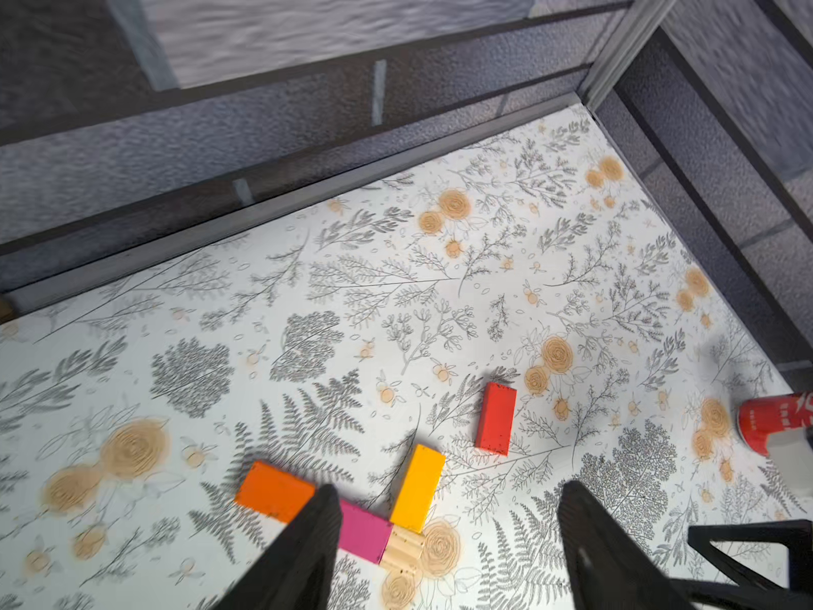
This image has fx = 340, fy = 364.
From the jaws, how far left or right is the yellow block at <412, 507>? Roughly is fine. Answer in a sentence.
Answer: Compared with the fingertips, the yellow block at <412, 507> sits off to the side by 0.03 m to the left.
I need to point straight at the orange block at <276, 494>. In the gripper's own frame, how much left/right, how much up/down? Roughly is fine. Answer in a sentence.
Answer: The in-plane displacement from the gripper axis to the orange block at <276, 494> amounts to 0.13 m to the left and 0.16 m down.
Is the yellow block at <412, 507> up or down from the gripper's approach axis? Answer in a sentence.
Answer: In the gripper's frame, the vertical direction toward the yellow block at <412, 507> is down.
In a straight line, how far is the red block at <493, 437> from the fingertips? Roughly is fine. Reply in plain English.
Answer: Distance from the fingertips to the red block at <493, 437>: 0.24 m.
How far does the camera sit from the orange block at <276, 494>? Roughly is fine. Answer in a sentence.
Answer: The z-distance from the camera to the orange block at <276, 494> is 0.27 m.
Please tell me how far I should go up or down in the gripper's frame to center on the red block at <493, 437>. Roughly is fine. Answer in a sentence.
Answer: The up/down offset of the red block at <493, 437> from the tool axis, in the gripper's own frame, is 0.17 m down.
